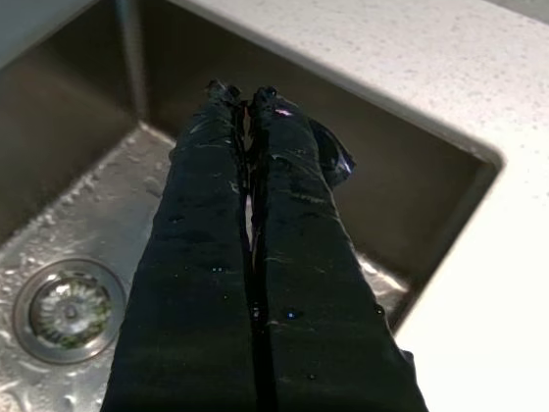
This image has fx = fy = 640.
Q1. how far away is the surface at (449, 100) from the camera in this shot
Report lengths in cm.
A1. 53.8 centimetres

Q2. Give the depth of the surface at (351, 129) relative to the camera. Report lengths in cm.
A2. 58.2 centimetres

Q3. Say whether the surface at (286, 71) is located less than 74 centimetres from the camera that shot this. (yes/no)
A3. Yes

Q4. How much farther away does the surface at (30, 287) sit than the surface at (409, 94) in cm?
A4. 10.8 centimetres

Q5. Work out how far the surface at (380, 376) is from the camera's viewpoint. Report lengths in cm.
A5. 7.8 centimetres

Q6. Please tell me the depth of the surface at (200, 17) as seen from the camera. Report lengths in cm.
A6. 58.8 centimetres

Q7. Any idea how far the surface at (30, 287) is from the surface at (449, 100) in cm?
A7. 44.4 centimetres

